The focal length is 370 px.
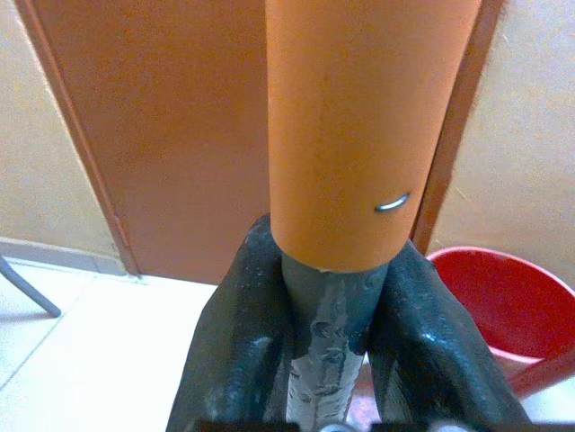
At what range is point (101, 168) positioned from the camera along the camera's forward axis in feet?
2.793

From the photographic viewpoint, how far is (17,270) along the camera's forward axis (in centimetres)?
104.8

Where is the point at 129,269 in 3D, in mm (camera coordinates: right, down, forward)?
(-457, 156, 1031)

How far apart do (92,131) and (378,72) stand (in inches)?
34.97

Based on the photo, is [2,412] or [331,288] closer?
[331,288]

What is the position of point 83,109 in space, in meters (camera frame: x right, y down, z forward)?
(-0.447, -0.225, 0.779)

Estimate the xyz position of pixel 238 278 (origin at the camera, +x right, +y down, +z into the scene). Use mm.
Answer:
(-10, 12, 68)

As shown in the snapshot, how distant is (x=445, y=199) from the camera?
30.52 inches

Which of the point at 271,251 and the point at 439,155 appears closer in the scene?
the point at 271,251

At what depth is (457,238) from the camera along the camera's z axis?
0.848 m

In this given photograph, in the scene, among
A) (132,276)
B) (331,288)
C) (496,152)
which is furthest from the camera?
(132,276)

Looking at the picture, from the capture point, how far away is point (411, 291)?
65mm

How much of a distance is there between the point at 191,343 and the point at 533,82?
2.366 ft

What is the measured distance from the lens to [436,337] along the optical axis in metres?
0.058

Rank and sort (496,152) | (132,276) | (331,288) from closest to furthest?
1. (331,288)
2. (496,152)
3. (132,276)

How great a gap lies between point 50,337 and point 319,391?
1.064 meters

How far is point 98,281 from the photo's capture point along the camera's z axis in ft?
3.374

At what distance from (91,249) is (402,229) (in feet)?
4.087

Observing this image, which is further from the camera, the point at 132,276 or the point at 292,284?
the point at 132,276

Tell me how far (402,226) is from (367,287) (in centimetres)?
1.3

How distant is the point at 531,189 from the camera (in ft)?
2.385

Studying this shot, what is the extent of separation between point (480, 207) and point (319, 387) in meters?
0.804

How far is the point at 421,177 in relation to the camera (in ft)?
0.200
